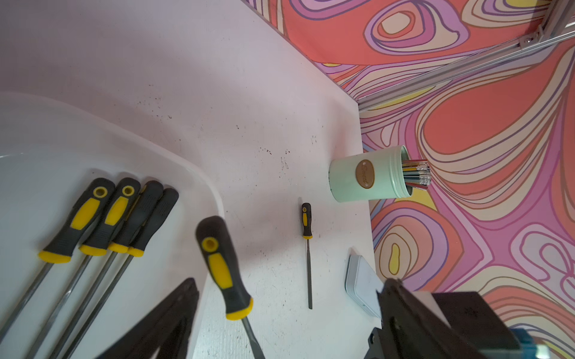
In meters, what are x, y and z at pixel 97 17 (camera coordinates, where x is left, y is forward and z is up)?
(0.180, 0.188, 0.140)

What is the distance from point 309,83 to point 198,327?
464 mm

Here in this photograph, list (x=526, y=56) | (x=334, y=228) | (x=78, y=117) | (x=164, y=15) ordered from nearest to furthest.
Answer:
(x=78, y=117) < (x=164, y=15) < (x=334, y=228) < (x=526, y=56)

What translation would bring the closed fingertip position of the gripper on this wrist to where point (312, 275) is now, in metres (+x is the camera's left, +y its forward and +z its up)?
(-0.046, 0.289, -0.126)

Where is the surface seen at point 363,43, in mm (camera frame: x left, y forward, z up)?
(-185, 495, 308)

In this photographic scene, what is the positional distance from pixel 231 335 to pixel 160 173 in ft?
0.66

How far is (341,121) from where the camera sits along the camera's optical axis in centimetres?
58.7

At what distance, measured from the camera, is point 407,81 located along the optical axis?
650 millimetres

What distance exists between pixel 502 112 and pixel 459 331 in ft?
2.21

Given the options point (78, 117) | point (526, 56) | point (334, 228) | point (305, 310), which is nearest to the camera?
point (78, 117)

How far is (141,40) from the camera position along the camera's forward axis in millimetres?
214

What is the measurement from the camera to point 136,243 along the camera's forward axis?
0.572ft

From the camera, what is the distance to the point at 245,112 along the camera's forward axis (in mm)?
312

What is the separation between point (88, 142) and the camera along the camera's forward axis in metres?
0.15

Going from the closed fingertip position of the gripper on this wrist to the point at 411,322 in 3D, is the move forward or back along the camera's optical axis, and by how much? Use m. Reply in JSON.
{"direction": "back", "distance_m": 0.024}

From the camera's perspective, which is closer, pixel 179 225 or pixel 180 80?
pixel 179 225

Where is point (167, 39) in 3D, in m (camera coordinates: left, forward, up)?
(0.142, 0.235, 0.151)

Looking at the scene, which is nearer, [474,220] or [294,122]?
[294,122]

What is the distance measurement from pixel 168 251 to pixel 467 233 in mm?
704

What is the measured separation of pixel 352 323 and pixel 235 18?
632 mm

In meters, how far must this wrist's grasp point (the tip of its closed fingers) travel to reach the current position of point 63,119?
0.17

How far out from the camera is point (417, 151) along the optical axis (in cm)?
64.1

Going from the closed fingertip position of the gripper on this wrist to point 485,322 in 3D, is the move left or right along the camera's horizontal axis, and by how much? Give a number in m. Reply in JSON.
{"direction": "right", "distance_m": 0.102}

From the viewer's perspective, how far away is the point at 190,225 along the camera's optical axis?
21.5cm

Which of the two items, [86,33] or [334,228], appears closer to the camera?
[86,33]

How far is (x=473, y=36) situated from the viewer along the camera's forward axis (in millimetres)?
497

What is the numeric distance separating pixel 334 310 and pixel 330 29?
576 mm
